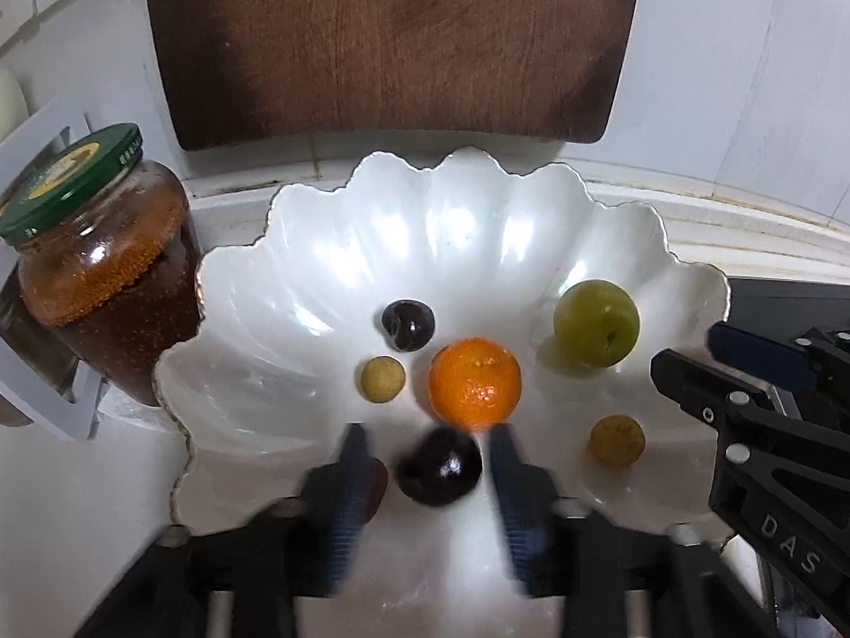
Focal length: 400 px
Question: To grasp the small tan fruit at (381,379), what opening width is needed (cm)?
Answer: My estimate is 2.5 cm.

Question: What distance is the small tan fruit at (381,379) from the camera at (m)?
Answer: It's 0.191 m away.

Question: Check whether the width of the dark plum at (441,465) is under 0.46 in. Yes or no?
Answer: no

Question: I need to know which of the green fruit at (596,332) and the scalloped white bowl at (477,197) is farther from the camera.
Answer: Looks like the scalloped white bowl.

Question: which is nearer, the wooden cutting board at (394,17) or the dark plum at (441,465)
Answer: The dark plum is closest.

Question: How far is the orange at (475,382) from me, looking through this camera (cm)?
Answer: It's 17.2 cm away.

